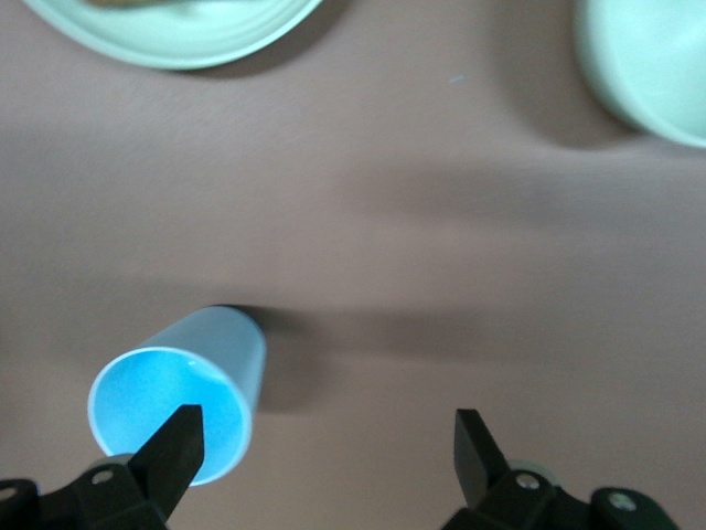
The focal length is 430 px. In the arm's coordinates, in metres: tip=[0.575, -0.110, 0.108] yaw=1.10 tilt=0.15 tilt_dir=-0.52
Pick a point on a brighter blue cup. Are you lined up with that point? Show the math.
Brighter blue cup: at (204, 361)
Going straight down, the gripper lands at: (341, 323)
Offset right in the picture ≈ -0.059 m
Offset up in the picture ≈ 0.014 m (measured in the arm's xy plane; from this camera angle, the point appears below the landing spot)
Picture right, in the arm's axes = (cos(yaw), sin(yaw)) = (cos(1.10), sin(1.10)) = (0.454, 0.891)
Picture up, in the arm's axes = (-sin(yaw), cos(yaw)) = (-0.891, 0.454)
Move = offset right × picture right + offset up × picture up = -0.059 × (0.454, 0.891) + 0.014 × (-0.891, 0.454) = (-0.039, -0.046) m
Target = tip + move = (0.575, -0.110) + (-0.039, -0.046) = (0.536, -0.156) m
Distance to move = √((-0.039)² + (-0.046)²) = 0.060 m
Lined up (within 0.02 m)? 0.060 ≥ 0.02, so no
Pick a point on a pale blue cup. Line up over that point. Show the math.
Pale blue cup: at (641, 49)
Going straight down, the gripper lands at: (341, 323)
Offset right in the picture ≈ 0.163 m
Offset up in the picture ≈ 0.155 m
Picture right, in the arm's axes = (cos(yaw), sin(yaw)) = (cos(1.10), sin(1.10)) = (0.454, 0.891)
Picture up, in the arm's axes = (-sin(yaw), cos(yaw)) = (-0.891, 0.454)
Move = offset right × picture right + offset up × picture up = 0.163 × (0.454, 0.891) + 0.155 × (-0.891, 0.454) = (-0.064, 0.216) m
Target = tip + move = (0.575, -0.110) + (-0.064, 0.216) = (0.511, 0.106) m
Distance to move = √((-0.064)² + 0.216²) = 0.225 m
Already lined up (within 0.02 m)? 0.225 ≥ 0.02, so no
